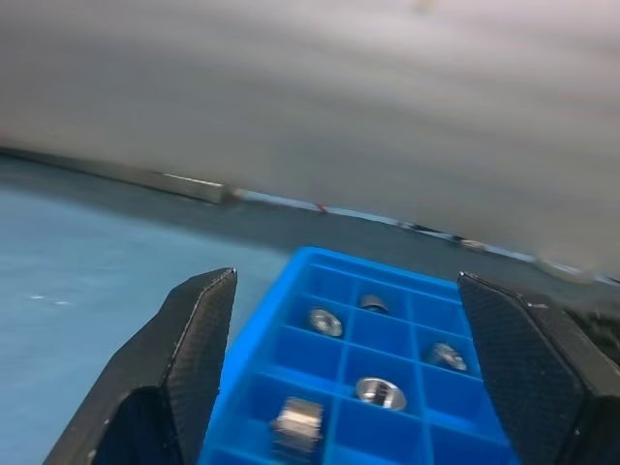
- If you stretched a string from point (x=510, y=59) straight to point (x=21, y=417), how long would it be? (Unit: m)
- 0.71 m
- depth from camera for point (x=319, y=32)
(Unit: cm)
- 59 cm
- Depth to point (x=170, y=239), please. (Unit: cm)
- 46 cm
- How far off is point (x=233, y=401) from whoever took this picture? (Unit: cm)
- 17 cm
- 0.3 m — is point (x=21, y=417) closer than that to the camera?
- yes
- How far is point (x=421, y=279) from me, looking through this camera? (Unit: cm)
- 37 cm
